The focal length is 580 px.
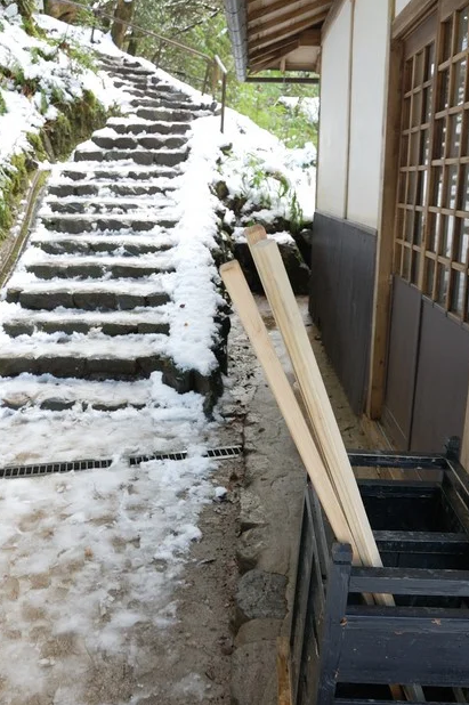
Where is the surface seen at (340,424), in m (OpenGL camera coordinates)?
(0.95, -0.65, -5.17)

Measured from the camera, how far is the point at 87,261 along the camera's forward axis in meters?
6.98

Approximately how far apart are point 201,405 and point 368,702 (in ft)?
12.7

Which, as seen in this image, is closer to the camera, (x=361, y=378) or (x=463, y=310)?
(x=463, y=310)

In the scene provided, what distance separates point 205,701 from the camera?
2.48 meters

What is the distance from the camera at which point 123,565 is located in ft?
10.9

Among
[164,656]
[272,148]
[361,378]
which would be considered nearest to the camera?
[164,656]

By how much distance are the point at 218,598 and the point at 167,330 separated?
341cm

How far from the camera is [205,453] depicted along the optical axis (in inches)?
181

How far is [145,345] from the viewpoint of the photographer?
5884 mm

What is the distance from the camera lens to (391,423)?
4303 millimetres

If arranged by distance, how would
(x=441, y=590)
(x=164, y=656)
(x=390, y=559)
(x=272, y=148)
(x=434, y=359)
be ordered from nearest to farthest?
1. (x=441, y=590)
2. (x=390, y=559)
3. (x=164, y=656)
4. (x=434, y=359)
5. (x=272, y=148)

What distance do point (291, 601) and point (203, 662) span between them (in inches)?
20.0

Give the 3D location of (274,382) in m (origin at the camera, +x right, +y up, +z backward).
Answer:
(0.10, -0.07, -1.40)

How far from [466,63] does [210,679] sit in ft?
10.4

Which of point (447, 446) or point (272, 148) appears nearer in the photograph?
point (447, 446)

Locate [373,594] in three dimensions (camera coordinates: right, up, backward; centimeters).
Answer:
(39, -67, -161)

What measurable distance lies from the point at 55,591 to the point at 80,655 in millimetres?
498

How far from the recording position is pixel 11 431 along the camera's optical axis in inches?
193

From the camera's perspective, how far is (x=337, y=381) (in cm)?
636

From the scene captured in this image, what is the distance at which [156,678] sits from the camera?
2592 millimetres

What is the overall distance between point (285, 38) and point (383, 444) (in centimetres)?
640

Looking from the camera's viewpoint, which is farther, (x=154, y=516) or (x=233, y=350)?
(x=233, y=350)
